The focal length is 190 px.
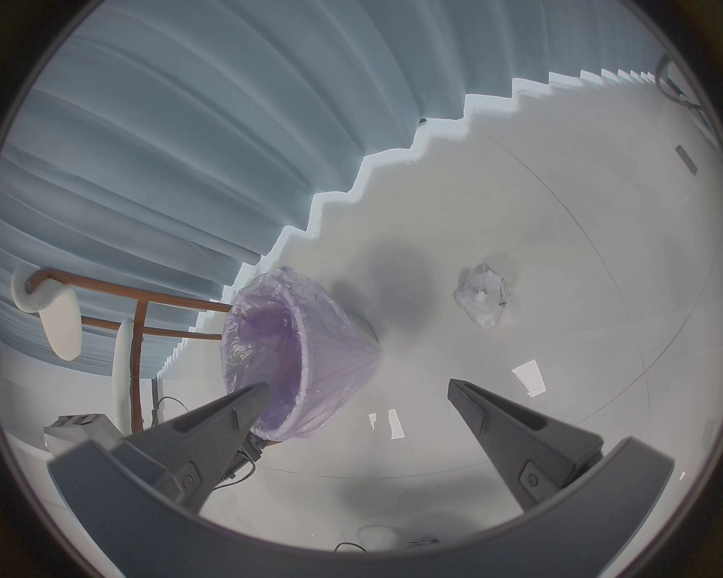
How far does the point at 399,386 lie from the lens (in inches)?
14.59

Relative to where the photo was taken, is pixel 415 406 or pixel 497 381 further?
pixel 415 406

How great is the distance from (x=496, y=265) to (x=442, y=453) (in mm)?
384

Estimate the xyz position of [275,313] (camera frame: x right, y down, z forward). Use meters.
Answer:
(-0.147, 0.042, 0.319)

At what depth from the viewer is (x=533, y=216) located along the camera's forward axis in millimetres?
302

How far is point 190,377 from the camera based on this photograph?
98.5 centimetres

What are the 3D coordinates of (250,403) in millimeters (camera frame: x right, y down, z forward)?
(-49, 50, 72)

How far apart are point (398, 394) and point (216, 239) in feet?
2.211

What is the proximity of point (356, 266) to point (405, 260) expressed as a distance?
13.0cm

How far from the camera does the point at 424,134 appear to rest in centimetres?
48.3

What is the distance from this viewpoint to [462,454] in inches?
10.71

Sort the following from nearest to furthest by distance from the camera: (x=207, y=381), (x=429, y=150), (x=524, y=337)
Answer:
(x=524, y=337) → (x=429, y=150) → (x=207, y=381)

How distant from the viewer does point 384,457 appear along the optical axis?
1.118ft

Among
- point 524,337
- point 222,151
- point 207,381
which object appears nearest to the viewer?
point 524,337

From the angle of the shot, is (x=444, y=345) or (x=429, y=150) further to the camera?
(x=429, y=150)

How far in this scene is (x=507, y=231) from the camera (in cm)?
32.8

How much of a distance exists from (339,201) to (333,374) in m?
0.531

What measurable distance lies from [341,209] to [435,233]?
0.305 m

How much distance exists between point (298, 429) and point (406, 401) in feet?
0.764

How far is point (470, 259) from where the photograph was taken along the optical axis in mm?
358

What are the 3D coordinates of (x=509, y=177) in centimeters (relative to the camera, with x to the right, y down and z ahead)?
(34.4, -25.9, 33.9)

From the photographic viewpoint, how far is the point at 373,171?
548 millimetres

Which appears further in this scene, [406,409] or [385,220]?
[385,220]
